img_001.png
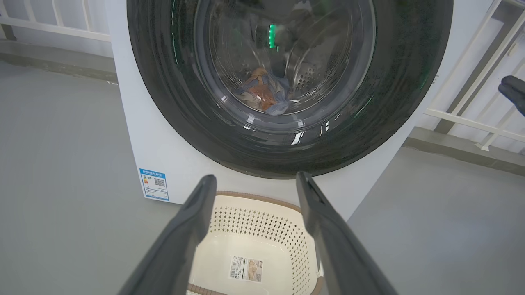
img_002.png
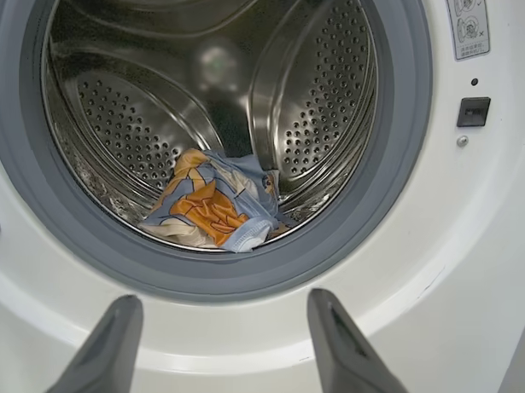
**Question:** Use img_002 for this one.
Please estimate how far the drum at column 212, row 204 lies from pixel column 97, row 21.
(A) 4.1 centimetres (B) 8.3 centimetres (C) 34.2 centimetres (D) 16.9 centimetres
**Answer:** (C) 34.2 centimetres

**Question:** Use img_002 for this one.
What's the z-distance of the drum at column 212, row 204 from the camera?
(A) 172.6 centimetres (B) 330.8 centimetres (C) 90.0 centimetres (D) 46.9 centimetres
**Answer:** (D) 46.9 centimetres

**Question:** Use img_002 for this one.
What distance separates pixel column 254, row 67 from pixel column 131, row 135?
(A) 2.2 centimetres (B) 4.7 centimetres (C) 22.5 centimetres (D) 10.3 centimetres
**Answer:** (C) 22.5 centimetres

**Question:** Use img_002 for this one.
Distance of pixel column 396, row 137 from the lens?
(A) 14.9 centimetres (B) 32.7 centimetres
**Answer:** (B) 32.7 centimetres

